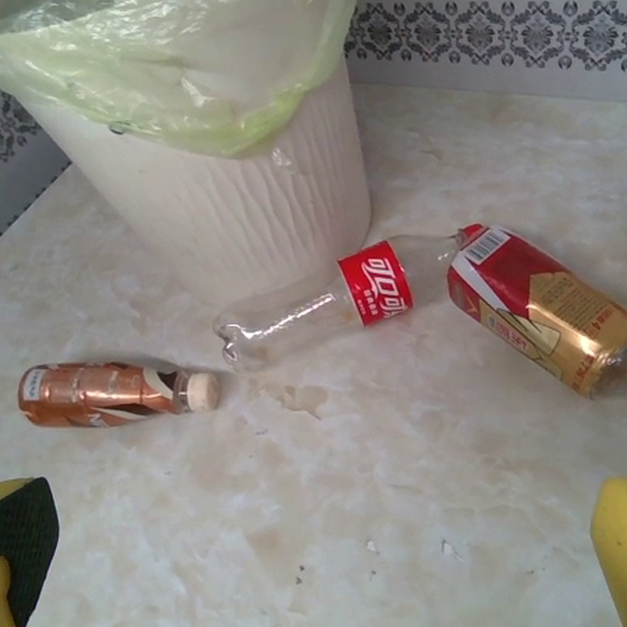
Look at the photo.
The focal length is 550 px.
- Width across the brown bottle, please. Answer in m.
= 0.051
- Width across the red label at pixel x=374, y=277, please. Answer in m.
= 0.045
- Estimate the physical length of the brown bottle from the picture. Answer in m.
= 0.167
